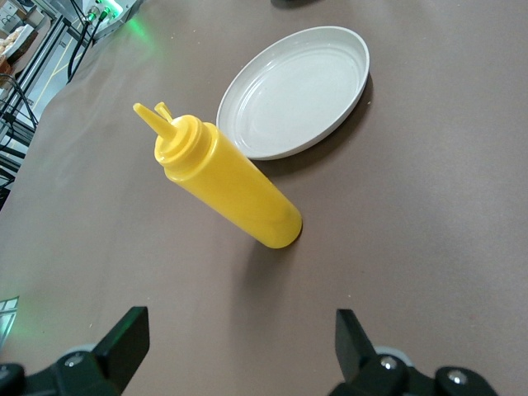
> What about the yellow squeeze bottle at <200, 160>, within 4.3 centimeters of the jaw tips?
no
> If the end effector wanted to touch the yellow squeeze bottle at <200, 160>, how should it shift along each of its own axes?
3.1 centimeters left / 8.0 centimeters up / 5.1 centimeters forward
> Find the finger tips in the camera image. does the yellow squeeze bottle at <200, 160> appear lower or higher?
higher
